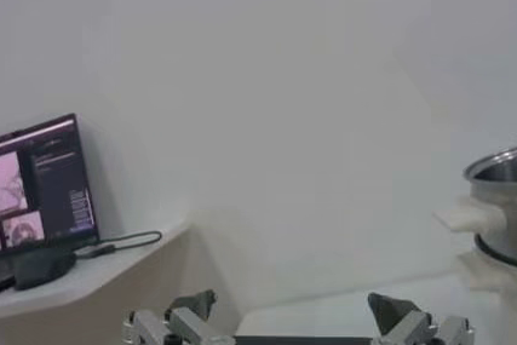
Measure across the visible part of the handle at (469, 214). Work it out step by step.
Real size: about 7.0 cm
Opposite edges: (434, 212), (505, 216)
Size in pixels = sqrt((505 - 434)^2 + (216 - 212)^2) = 71 px
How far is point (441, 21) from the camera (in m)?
0.650
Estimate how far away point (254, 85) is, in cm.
72.4
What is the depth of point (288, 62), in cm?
70.7
